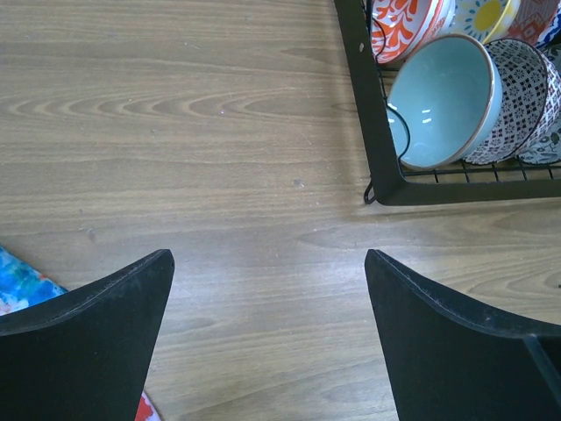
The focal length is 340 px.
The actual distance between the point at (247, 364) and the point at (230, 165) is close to 18.2 cm.
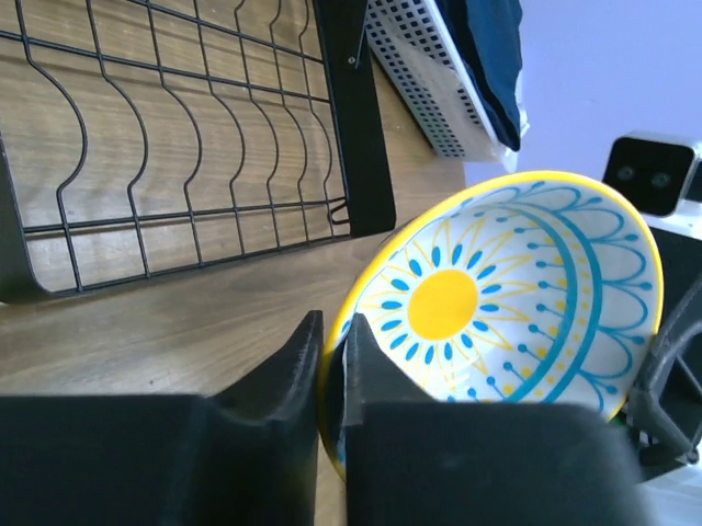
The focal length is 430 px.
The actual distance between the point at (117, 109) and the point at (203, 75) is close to 7.3 cm.
